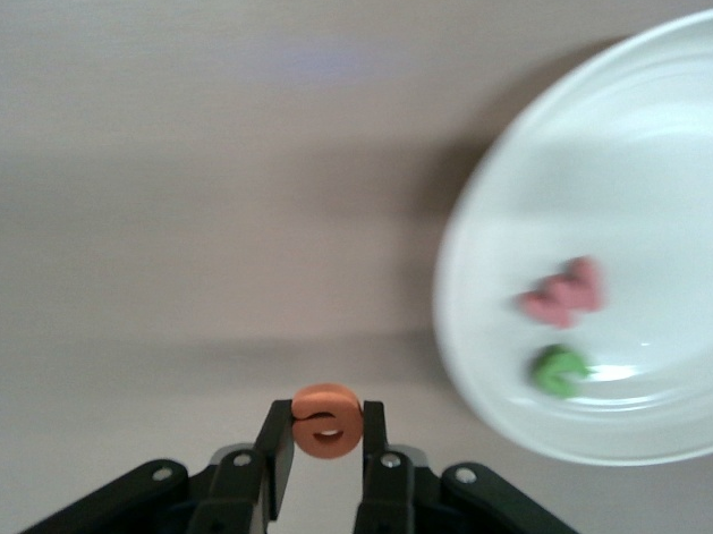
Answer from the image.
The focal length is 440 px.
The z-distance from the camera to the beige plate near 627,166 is 17.8 cm.
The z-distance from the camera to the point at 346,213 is 19.0 cm.
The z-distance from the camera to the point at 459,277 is 18.9 cm.
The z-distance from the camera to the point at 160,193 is 18.7 cm.
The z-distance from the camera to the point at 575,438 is 22.0 cm.
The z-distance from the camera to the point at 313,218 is 19.1 cm.
